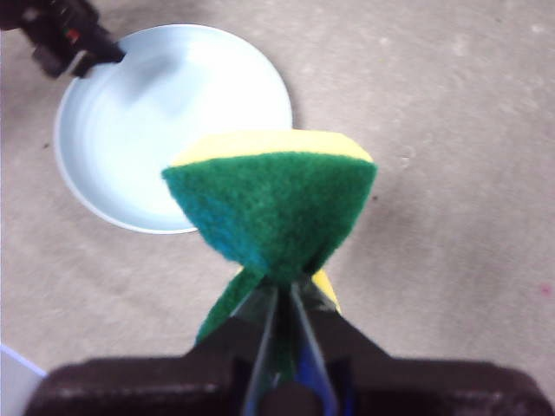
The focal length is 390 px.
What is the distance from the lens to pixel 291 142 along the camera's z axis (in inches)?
5.28

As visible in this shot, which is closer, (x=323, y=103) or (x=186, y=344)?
(x=186, y=344)

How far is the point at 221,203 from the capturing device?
0.409 feet

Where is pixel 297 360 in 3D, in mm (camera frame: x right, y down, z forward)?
(3, 40, 103)

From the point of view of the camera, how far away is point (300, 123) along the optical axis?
37.1 centimetres

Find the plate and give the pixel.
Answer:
(173,122)

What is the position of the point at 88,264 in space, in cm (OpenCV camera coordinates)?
(-16.3, 4.9, 32.9)

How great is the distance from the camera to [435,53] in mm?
396

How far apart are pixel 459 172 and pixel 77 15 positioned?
33.4 cm

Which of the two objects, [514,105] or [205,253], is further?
[514,105]

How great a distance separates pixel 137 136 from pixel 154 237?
96 mm

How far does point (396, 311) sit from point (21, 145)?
36.3cm

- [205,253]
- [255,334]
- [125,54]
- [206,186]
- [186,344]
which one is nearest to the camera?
[255,334]

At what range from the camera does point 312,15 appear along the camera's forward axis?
1.334 ft

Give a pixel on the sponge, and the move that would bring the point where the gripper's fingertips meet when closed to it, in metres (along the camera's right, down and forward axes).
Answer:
(273,209), offset (-0.003, -0.025, -0.014)

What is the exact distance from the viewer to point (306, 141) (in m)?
0.135

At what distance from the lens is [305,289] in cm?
11.6

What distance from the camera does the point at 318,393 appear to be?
78mm

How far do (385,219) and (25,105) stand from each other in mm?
350
